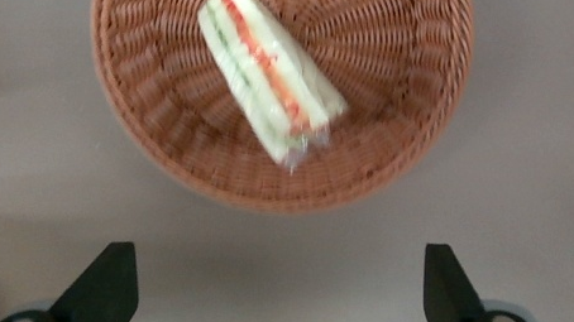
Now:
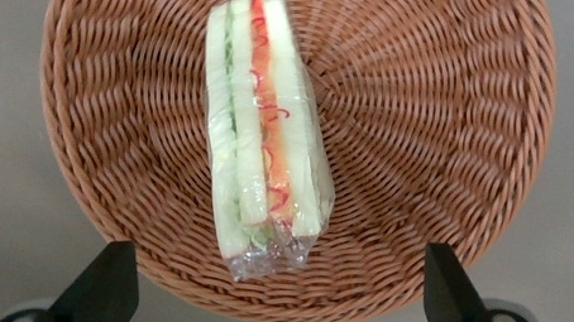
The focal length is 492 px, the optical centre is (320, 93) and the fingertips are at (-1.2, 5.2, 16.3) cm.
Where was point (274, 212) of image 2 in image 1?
[294, 121]
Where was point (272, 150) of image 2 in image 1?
[276, 85]
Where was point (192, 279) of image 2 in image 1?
[253, 194]
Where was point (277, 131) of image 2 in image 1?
[274, 71]
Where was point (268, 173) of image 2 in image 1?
[281, 100]
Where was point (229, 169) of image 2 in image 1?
[255, 109]
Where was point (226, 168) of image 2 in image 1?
[254, 109]
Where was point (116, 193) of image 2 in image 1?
[182, 146]
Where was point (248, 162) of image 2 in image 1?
[264, 99]
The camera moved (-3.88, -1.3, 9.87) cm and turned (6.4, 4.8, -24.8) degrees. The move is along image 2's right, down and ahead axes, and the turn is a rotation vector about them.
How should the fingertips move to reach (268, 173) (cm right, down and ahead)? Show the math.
In image 1: (281, 100)
Lens distortion: small
With the camera's turn undone = (281, 100) rotated by (-6.4, -4.8, 24.8) degrees = (229, 128)
Parallax in y = 128 - 173 = -45 px
Pixels from centre = 128 - 93 = 35 px
Depth = (focal length * move down - pixels from centre * move ahead) / parallax = (492 * (-1.3) - 35 * 9.87) / (-45) = (-639.6 - 345.45) / (-45) = -985.05 / (-45) = 21.9 cm
Right of the camera = (x - centre x) * depth / focal length = (268 - 320) * 21.9 / 492 = -2.3 cm
Down from the camera = (y - centre y) * depth / focal length = (173 - 93) * 21.9 / 492 = 3.6 cm
Offset = (right, down, depth) - fingertips = (-2.3, 3.6, 21.9) - (-1.2, 5.2, 16.3) = (-1.1, -1.6, 5.6) cm
Between the fingers? no
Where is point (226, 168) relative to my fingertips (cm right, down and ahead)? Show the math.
In image 1: (254, 109)
Lens distortion: small
With the camera's turn undone = (254, 109) rotated by (-6.4, -4.8, 24.8) degrees = (200, 125)
Parallax in y = 125 - 168 = -43 px
Pixels from centre = 125 - 93 = 32 px
Depth = (focal length * move down - pixels from centre * move ahead) / parallax = (492 * (-1.3) - 32 * 9.87) / (-43) = (-639.6 - 315.84) / (-43) = -955.44 / (-43) = 22.2 cm
Right of the camera = (x - centre x) * depth / focal length = (226 - 320) * 22.2 / 492 = -4.2 cm
Down from the camera = (y - centre y) * depth / focal length = (168 - 93) * 22.2 / 492 = 3.4 cm
Offset = (right, down, depth) - fingertips = (-4.2, 3.4, 22.2) - (-1.2, 5.2, 16.3) = (-3.0, -1.8, 5.9) cm
Between the fingers? no
